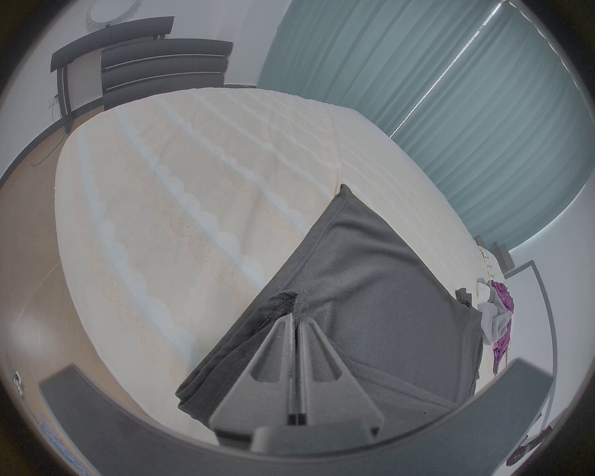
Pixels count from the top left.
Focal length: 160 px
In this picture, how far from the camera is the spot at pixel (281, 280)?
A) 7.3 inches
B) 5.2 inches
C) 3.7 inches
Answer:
B
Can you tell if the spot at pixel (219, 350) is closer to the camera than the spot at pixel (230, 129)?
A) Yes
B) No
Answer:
A
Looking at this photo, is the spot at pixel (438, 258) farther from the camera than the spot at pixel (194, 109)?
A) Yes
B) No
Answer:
A
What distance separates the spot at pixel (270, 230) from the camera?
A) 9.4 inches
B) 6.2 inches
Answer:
B
